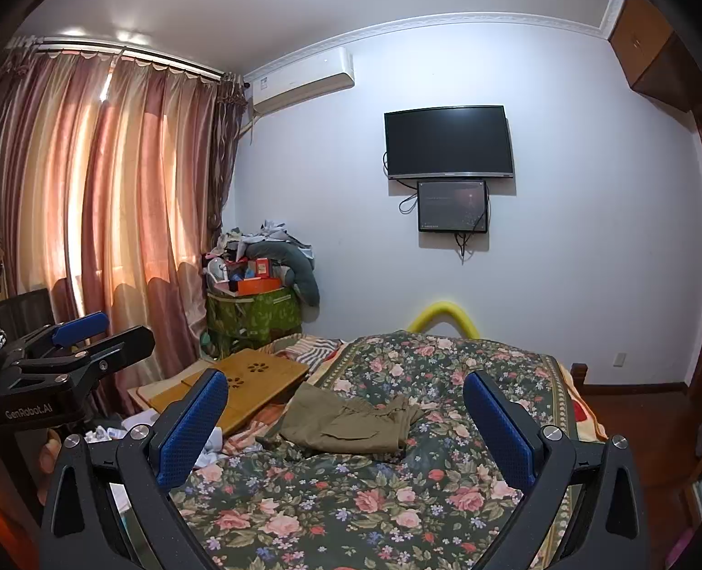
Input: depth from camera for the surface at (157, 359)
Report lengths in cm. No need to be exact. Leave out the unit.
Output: 139
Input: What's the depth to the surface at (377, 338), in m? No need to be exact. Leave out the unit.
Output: 1.03
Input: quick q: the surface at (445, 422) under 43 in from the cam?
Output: Yes
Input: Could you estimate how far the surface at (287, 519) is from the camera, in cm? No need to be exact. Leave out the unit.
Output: 28
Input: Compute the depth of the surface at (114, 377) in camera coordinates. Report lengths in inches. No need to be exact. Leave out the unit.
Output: 43
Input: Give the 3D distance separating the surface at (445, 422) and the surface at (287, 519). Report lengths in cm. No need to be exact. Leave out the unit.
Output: 39
